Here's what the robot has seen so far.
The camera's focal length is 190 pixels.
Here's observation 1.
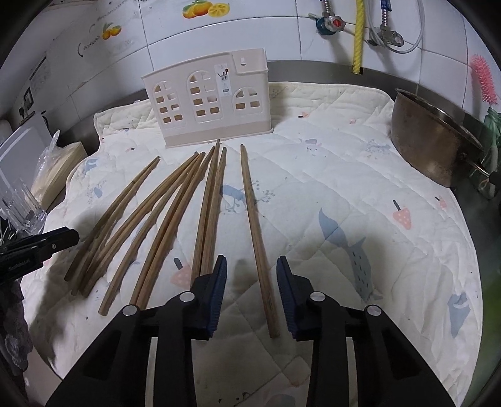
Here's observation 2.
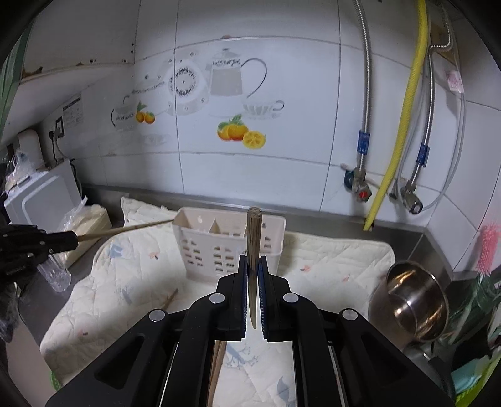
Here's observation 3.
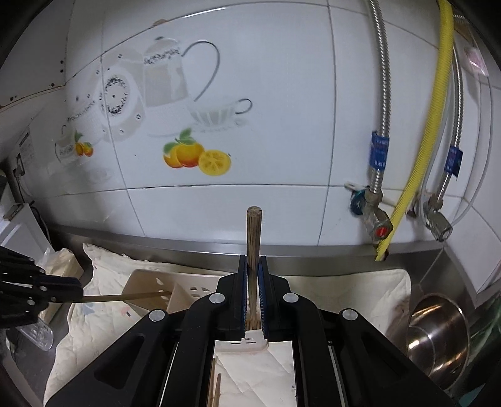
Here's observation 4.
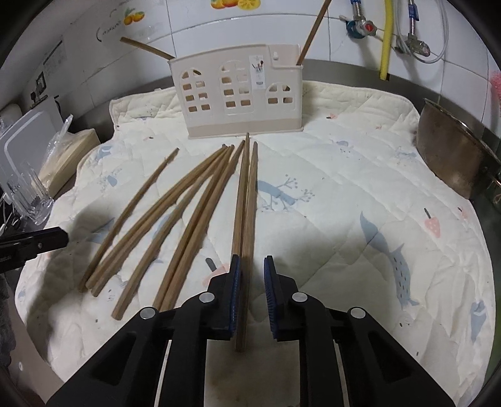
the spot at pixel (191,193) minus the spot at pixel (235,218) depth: 2.7 cm
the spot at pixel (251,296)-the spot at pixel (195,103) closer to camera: the spot at pixel (251,296)
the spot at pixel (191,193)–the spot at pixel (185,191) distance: 1.6 cm
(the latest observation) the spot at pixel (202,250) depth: 15.1 cm
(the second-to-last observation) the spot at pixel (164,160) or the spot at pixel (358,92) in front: the spot at pixel (358,92)
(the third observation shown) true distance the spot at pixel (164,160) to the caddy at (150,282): 18.1 cm
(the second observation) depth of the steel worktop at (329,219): 39.6 cm
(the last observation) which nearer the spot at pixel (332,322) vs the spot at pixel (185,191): the spot at pixel (332,322)
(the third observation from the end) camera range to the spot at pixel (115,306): 29.8 cm
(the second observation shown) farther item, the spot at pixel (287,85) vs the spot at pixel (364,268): the spot at pixel (364,268)
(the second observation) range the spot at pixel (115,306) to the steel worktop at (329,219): 50.2 cm
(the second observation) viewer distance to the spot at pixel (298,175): 38.5 cm
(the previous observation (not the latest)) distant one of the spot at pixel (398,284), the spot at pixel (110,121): the spot at pixel (398,284)
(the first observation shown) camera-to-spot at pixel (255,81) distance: 23.1 cm
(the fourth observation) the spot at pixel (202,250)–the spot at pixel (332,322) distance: 11.4 cm
